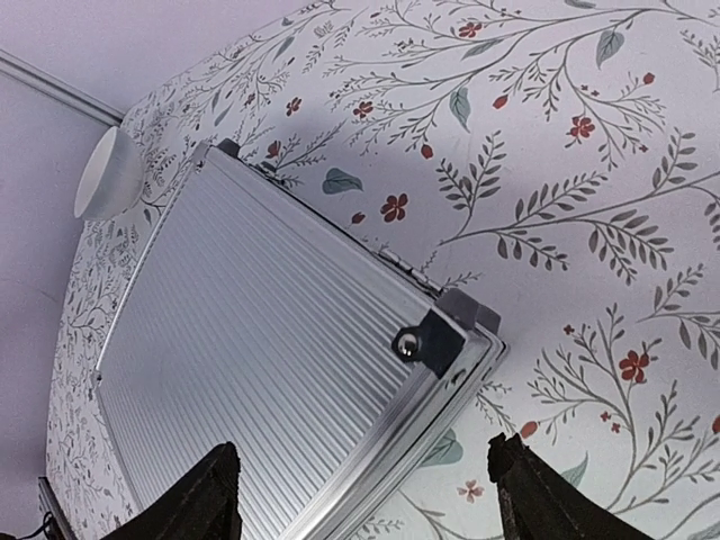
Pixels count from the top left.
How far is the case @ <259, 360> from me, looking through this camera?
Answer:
14.5 centimetres
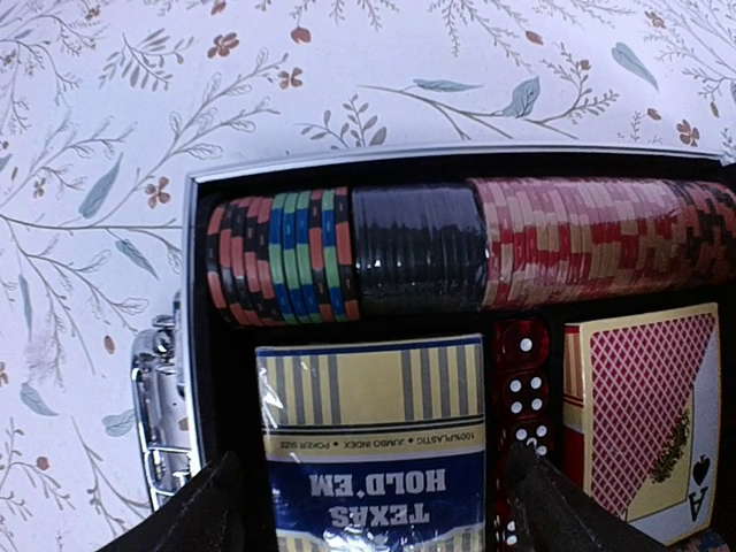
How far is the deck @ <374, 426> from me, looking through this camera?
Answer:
10.4 centimetres
